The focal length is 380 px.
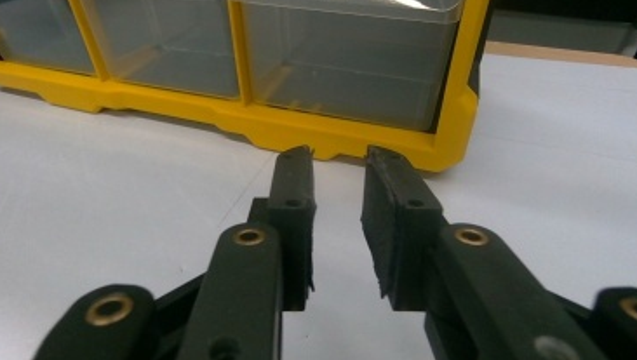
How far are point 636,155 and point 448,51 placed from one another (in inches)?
6.04

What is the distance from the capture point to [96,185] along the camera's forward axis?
0.227 meters

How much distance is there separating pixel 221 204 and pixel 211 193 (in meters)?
0.012

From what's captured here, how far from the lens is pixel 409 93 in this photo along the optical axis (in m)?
0.206

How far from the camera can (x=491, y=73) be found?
1.078 feet

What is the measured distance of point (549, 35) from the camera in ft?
4.287

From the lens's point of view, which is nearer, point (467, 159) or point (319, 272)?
point (319, 272)

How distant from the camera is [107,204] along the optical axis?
215 mm

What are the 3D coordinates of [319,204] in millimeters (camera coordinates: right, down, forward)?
(0, 14, 213)

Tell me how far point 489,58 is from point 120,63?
0.315 m

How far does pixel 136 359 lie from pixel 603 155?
28.0 centimetres

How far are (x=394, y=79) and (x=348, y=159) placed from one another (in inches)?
2.33

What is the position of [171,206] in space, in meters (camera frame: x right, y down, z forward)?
(-0.084, 0.015, 0.213)

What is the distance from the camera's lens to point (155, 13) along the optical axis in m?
0.227

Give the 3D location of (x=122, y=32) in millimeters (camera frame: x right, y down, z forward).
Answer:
(-131, -99, 245)

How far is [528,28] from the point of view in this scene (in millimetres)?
1315

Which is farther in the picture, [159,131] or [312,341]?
[159,131]

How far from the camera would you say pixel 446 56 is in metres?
0.186

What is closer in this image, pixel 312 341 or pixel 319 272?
pixel 312 341

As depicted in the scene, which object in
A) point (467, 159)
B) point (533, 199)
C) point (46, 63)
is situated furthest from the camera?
point (46, 63)

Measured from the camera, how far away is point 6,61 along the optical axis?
12.21 inches

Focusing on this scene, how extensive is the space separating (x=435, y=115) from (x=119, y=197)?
18.7cm

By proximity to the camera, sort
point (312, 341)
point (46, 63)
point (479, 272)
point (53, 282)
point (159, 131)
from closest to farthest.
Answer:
point (479, 272) → point (312, 341) → point (53, 282) → point (159, 131) → point (46, 63)
